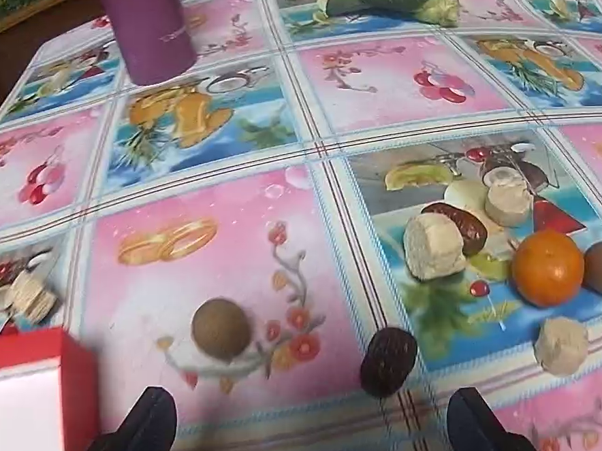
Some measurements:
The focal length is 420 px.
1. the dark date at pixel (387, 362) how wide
1.8 cm
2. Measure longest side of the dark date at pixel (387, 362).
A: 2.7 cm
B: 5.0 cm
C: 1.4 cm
A
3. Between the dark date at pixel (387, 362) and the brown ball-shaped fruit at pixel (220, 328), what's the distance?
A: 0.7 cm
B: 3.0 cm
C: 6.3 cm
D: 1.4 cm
C
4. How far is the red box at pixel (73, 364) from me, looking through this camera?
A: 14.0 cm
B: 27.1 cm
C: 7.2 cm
A
